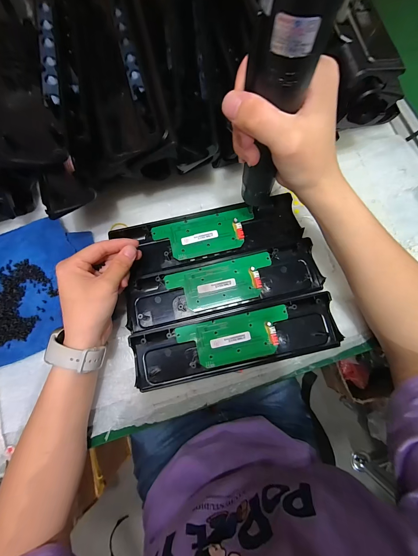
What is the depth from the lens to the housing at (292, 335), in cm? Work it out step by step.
Edges: (134, 365), (334, 320)
Actual size across the line of sight: about 24.6 cm
Size in the image = sqrt((334 - 134)^2 + (365 - 320)^2) = 205 px
Focal length: about 250 px
Depth = focal length * actual size / size in the image = 250 * 24.6 / 205 = 30.0 cm
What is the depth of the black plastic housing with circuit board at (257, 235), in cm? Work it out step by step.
Edges: (109, 238), (291, 199)
Actual size across the line of sight: about 24.9 cm
Size in the image = sqrt((291 - 109)^2 + (238 - 199)^2) = 186 px
Depth = focal length * actual size / size in the image = 250 * 24.9 / 186 = 33.5 cm
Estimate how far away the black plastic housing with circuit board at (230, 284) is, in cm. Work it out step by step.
Edges: (127, 310), (316, 265)
Actual size across the line of sight: about 24.9 cm
Size in the image = sqrt((316 - 127)^2 + (310 - 265)^2) = 194 px
Depth = focal length * actual size / size in the image = 250 * 24.9 / 194 = 32.1 cm
